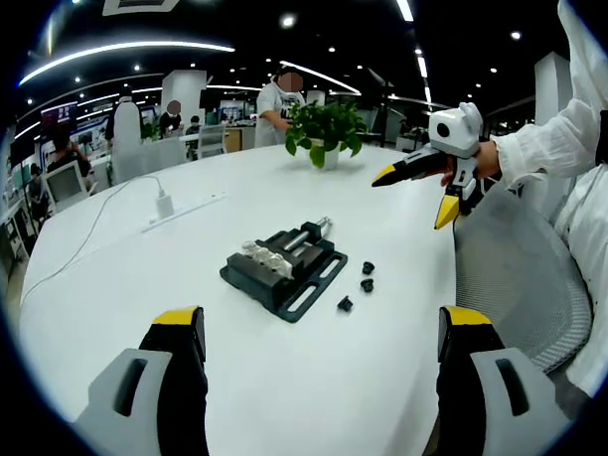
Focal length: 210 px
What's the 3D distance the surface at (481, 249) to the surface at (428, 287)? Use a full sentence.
The distance from the surface at (481, 249) to the surface at (428, 287) is 0.156 meters.
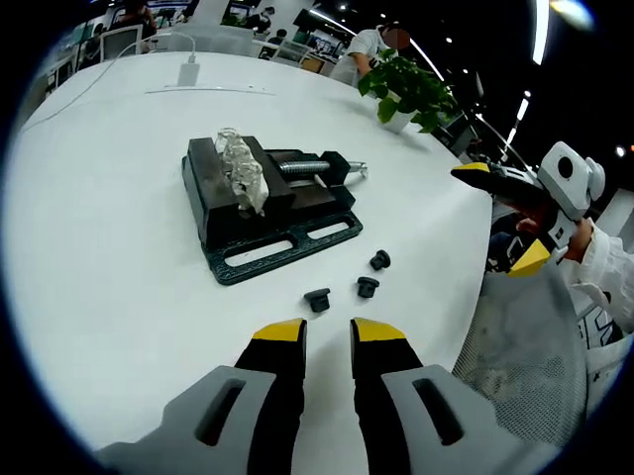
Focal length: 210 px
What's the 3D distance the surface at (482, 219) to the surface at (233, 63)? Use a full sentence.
The distance from the surface at (482, 219) to the surface at (233, 63) is 1.054 meters.
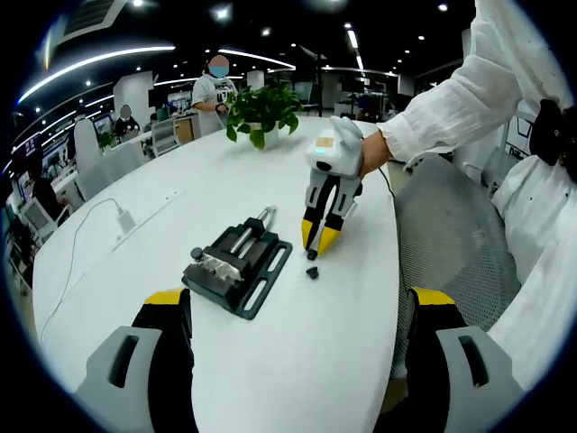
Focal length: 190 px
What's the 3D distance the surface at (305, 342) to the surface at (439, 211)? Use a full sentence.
The distance from the surface at (305, 342) to the surface at (439, 211) is 0.320 meters.
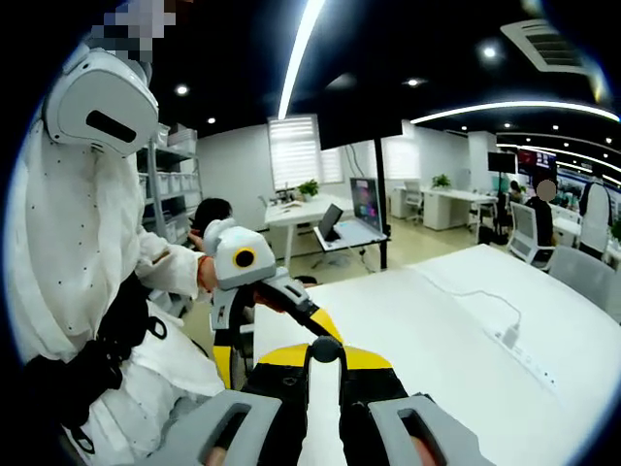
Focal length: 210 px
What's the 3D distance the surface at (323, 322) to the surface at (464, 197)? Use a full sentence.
The distance from the surface at (323, 322) to the surface at (464, 197) is 3.572 meters.
